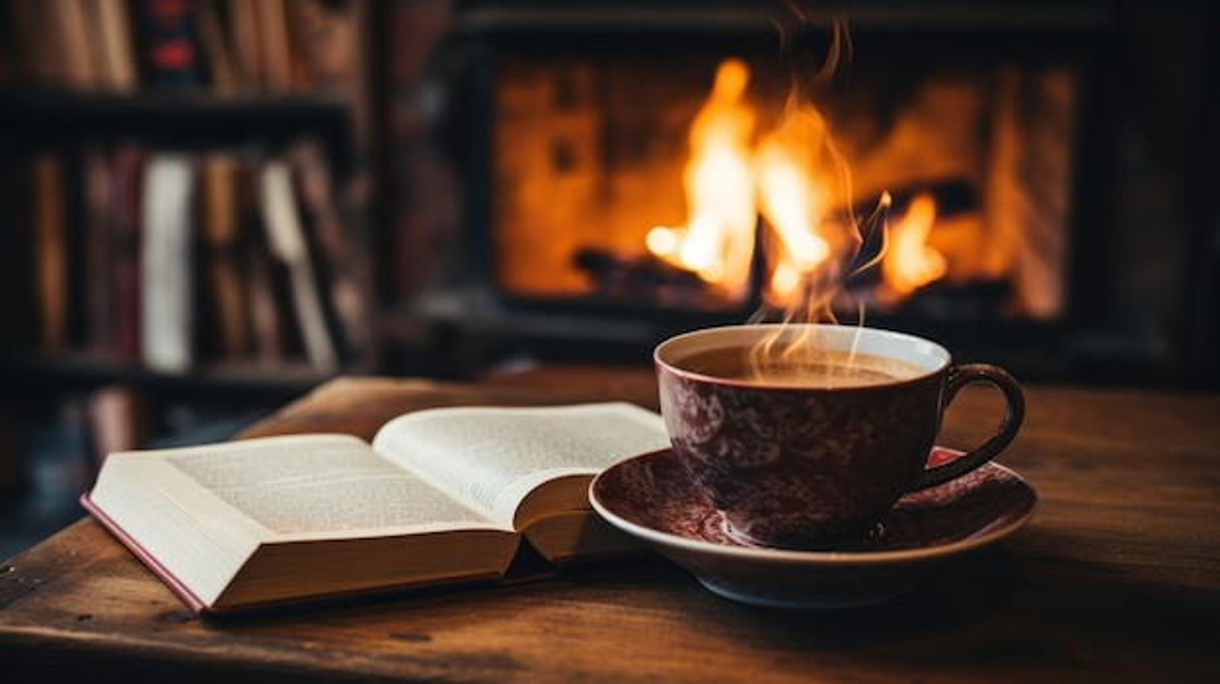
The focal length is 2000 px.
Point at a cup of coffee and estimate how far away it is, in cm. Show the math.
Pixel: (817, 425)
Endpoints: (669, 425), (1020, 421)
Size in the image = √((1020 - 669)² + (425 - 421)²) = 351 px
Real size ≈ 11.7 cm
Depth = focal length · real size / size in the image = 2000 · 11.7 / 351 = 66.7 cm
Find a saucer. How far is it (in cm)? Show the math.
Pixel: (823, 571)
Endpoints: (593, 505), (1022, 525)
Size in the image = √((1022 - 593)² + (525 - 505)²) = 429 px
Real size ≈ 14.6 cm
Depth = focal length · real size / size in the image = 2000 · 14.6 / 429 = 68.1 cm
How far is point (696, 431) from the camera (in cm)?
67.1
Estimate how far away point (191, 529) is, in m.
0.687
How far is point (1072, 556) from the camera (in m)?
0.718
